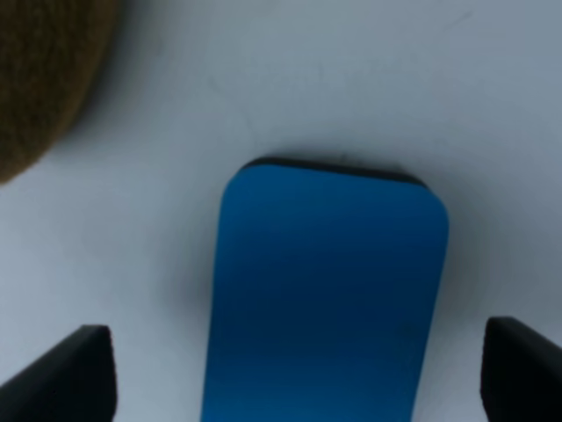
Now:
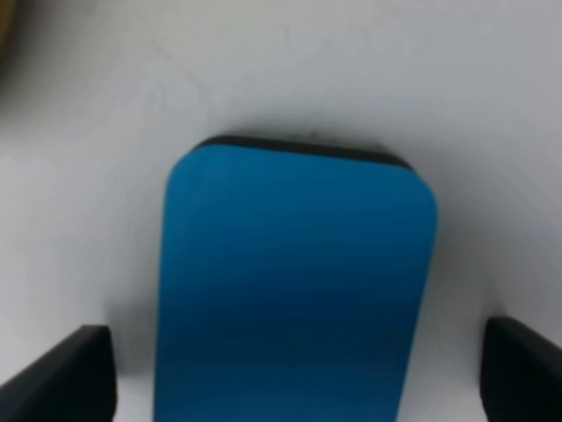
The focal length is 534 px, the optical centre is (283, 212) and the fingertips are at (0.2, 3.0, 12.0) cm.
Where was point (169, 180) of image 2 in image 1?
[225, 195]
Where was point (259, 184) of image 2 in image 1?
[298, 198]
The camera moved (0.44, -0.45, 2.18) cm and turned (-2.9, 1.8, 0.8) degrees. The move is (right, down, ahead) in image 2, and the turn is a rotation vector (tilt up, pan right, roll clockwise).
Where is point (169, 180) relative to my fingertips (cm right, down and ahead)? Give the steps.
Same point in image 1: (225, 195)
Lens distortion: small
Corrected for the turn = (225, 195) rotated by (2.9, -1.8, -0.8) degrees = (207, 169)
Parallax in x = 207 - 169 = 38 px
Pixels from centre = 207 - 283 = -76 px
Depth = (focal length * move right - pixels from centre * move ahead) / parallax = (534 * 0.44 - (-76) * 2.18) / 38 = (234.96 - (-165.68)) / 38 = 400.64 / 38 = 10.5 cm
Right of the camera = (x - centre x) * depth / focal length = (169 - 283) * 10.5 / 534 = -2.2 cm
Down from the camera = (y - centre y) * depth / focal length = (180 - 212) * 10.5 / 534 = -0.6 cm
Offset = (right, down, depth) - fingertips = (-2.2, -0.6, 10.5) - (0.2, 3.0, 12.0) = (-2.4, -3.6, -1.5) cm
Is that point where the fingertips would close? no
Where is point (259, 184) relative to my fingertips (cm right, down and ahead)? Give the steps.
Same point in image 1: (298, 198)
Lens distortion: small
Corrected for the turn = (298, 198) rotated by (2.9, -1.8, -0.8) degrees = (281, 171)
Parallax in x = 281 - 259 = 22 px
Pixels from centre = 281 - 283 = -2 px
Depth = (focal length * move right - pixels from centre * move ahead) / parallax = (534 * 0.44 - (-2) * 2.18) / 22 = (234.96 - (-4.36)) / 22 = 239.32 / 22 = 10.9 cm
Right of the camera = (x - centre x) * depth / focal length = (259 - 283) * 10.9 / 534 = -0.5 cm
Down from the camera = (y - centre y) * depth / focal length = (184 - 212) * 10.9 / 534 = -0.6 cm
Offset = (right, down, depth) - fingertips = (-0.5, -0.6, 10.9) - (0.2, 3.0, 12.0) = (-0.7, -3.6, -1.1) cm
Is that point where the fingertips would close? no
